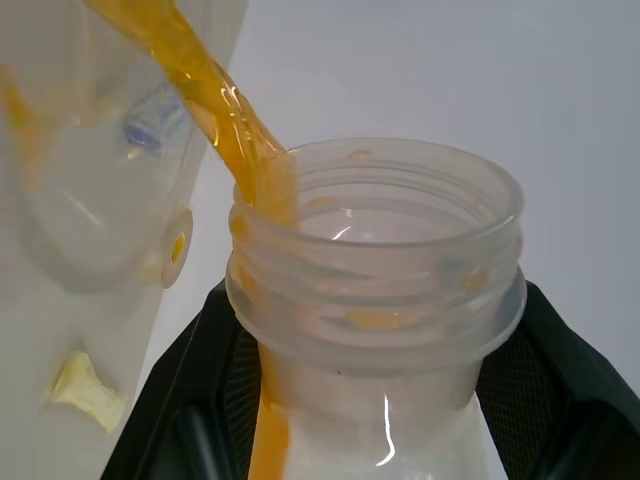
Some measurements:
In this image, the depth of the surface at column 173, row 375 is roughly 62 millimeters.
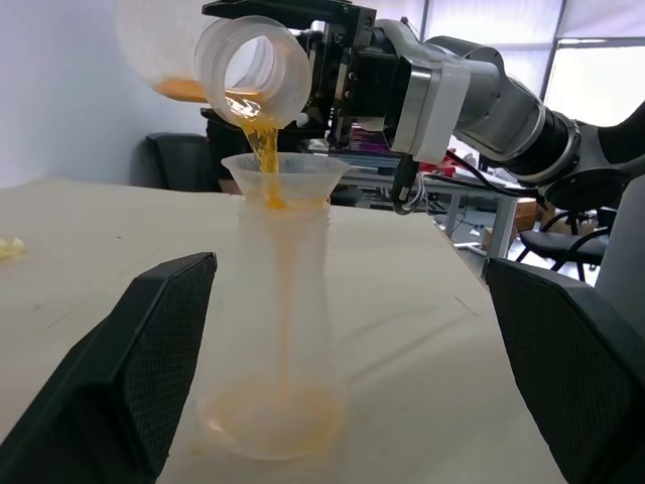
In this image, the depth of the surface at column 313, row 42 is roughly 195 millimeters.
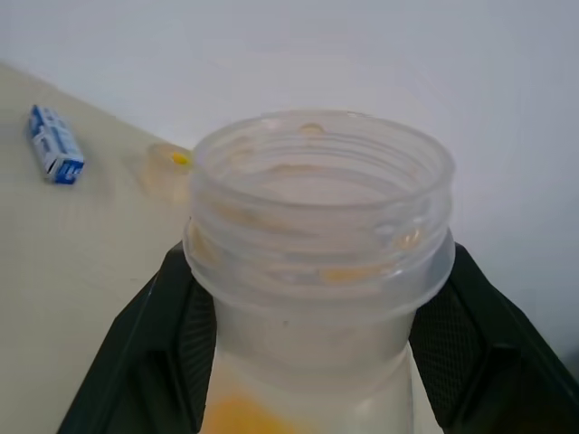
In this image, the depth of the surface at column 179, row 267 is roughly 71 millimeters.
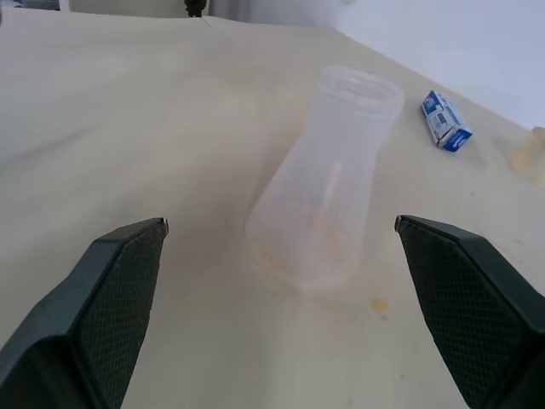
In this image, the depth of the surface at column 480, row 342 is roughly 65 millimeters.
